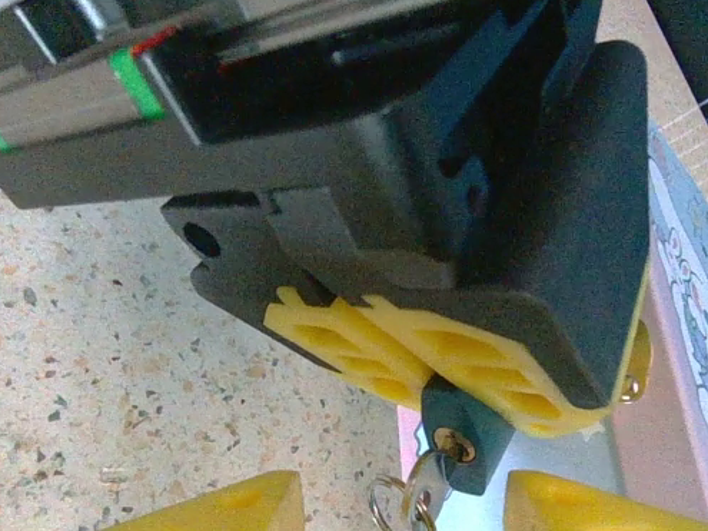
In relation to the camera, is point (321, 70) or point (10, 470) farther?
point (10, 470)

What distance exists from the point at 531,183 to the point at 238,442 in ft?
0.382

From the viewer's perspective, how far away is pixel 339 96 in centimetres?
5.5

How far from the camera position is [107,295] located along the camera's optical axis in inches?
5.89

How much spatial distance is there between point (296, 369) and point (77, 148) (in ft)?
0.374

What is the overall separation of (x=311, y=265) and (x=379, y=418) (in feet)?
0.424

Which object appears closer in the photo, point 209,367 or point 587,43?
point 587,43

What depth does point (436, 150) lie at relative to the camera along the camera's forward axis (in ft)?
0.154

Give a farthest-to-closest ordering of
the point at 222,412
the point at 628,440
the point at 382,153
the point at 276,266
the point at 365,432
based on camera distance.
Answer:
the point at 365,432
the point at 222,412
the point at 628,440
the point at 276,266
the point at 382,153

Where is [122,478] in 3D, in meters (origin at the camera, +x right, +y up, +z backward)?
(-0.054, -0.050, -0.133)

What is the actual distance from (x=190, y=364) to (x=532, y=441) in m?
0.091

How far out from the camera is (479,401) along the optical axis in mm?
93

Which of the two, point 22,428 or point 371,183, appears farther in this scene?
point 22,428

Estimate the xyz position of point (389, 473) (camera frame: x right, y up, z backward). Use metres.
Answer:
(0.011, -0.066, -0.174)

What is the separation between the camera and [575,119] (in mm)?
73

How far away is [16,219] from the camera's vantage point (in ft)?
0.477

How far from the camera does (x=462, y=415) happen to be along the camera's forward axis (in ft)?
0.300

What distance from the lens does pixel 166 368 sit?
150 millimetres

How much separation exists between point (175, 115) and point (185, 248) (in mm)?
118

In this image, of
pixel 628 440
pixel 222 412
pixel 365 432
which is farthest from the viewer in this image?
pixel 365 432

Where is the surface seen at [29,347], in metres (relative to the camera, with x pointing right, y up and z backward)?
(-0.076, -0.019, -0.135)

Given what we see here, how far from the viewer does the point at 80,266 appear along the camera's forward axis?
149 millimetres

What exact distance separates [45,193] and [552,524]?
0.264 ft
